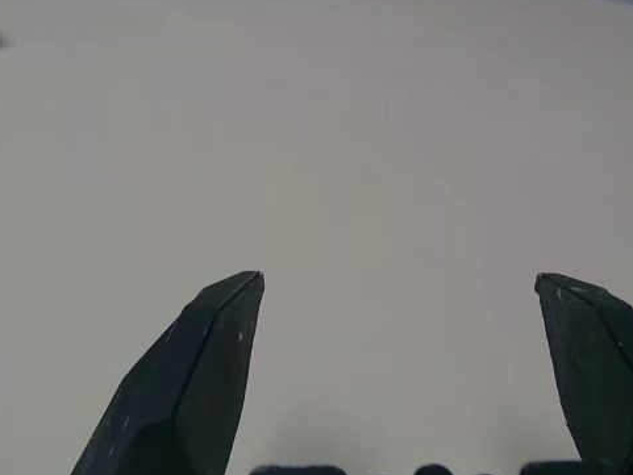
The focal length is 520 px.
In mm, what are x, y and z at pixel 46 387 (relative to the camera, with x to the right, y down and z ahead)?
(-98, 55, 194)

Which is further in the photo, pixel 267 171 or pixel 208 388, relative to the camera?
pixel 267 171

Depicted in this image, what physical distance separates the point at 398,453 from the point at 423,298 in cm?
9.3

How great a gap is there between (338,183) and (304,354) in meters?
0.15

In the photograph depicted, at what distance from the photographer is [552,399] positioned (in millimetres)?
229

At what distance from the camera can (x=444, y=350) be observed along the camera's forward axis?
0.798ft

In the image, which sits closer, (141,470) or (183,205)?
(141,470)

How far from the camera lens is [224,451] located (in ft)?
0.32

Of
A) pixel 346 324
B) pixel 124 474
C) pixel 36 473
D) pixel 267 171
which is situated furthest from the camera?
pixel 267 171

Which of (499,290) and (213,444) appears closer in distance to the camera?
(213,444)

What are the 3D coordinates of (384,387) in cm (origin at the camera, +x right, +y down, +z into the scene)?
(3.0, 6.4, 22.1)

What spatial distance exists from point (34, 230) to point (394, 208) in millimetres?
203

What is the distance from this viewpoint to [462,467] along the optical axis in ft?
0.64

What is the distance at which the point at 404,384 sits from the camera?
22.4cm

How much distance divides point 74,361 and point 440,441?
14.7 cm

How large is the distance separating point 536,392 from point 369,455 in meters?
0.09

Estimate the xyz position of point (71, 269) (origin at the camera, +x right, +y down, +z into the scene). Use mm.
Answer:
(-113, 15, 246)

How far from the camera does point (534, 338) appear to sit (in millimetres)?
258

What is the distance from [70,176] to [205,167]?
0.08 meters

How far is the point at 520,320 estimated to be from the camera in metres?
0.27

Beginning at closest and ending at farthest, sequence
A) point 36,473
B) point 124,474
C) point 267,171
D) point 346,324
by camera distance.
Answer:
1. point 124,474
2. point 36,473
3. point 346,324
4. point 267,171

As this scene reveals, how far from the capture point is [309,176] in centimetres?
34.9

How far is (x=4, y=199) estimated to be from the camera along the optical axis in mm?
282
